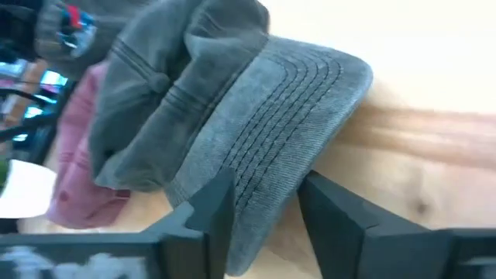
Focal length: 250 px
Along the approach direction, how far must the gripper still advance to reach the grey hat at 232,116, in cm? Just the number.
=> 2.6
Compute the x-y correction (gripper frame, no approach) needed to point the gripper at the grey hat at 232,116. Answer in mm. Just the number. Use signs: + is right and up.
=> (-18, 22)
